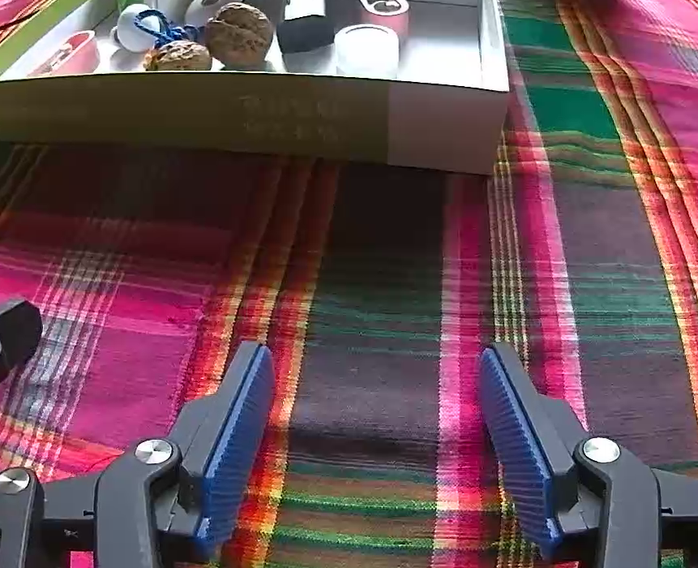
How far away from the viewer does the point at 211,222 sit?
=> 161 mm
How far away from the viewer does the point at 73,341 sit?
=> 136 mm
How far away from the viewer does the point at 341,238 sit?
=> 155 mm
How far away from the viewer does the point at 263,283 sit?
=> 147 mm
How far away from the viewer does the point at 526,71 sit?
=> 208 mm
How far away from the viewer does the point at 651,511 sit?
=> 60 mm
